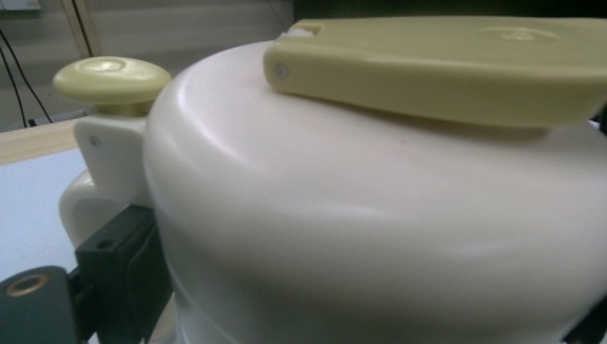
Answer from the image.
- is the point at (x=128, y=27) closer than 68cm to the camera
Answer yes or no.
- no
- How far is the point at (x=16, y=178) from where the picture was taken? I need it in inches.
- 7.9in
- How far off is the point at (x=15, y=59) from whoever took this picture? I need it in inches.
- 37.5in
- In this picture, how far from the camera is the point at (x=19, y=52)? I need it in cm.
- 96.6cm
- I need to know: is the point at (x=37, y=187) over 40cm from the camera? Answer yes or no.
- no
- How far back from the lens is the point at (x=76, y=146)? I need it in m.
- 0.272m
